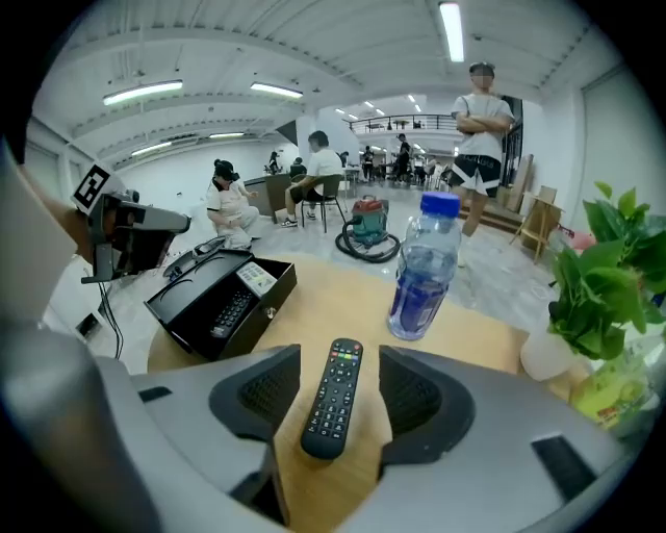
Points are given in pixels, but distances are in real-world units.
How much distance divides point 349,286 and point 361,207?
3.890 feet

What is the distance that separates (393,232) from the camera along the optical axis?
1.837 m

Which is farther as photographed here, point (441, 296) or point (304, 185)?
point (304, 185)

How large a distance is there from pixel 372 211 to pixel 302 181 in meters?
0.987

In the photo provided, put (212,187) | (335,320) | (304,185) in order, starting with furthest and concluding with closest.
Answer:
(304,185), (212,187), (335,320)

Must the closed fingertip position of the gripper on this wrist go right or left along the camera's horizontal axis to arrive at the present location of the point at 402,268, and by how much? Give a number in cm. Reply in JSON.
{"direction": "right", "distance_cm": 8.6}

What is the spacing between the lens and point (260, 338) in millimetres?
243

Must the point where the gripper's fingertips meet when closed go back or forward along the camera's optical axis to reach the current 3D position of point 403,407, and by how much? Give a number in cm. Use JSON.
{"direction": "back", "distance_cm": 4.5}

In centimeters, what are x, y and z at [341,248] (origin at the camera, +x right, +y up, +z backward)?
(6.4, 18.8, -145.8)

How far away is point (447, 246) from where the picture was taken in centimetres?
13.6

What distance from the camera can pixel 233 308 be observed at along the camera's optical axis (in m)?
0.260

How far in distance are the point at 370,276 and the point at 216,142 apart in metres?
6.887

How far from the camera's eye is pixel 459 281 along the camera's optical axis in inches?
39.13

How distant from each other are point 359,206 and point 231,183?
1.360m

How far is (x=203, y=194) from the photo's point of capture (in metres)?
4.321

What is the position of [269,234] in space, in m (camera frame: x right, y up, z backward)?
(-0.888, 0.453, -2.003)

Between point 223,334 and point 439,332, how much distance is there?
359 mm

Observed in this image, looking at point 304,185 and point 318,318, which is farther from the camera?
point 304,185

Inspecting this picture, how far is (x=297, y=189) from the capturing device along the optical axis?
5.933ft

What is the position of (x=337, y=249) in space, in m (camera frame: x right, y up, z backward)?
(0.026, 0.183, -1.503)

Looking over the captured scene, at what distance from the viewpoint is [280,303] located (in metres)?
0.300

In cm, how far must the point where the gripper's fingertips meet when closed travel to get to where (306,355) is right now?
14.2

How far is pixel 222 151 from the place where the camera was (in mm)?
4106

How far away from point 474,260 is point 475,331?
148.3cm

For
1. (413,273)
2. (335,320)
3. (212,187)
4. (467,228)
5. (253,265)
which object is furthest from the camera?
(212,187)

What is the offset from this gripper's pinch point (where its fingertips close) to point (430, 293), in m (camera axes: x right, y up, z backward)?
(0.115, 0.025, -0.055)

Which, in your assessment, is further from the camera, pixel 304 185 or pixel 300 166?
pixel 300 166
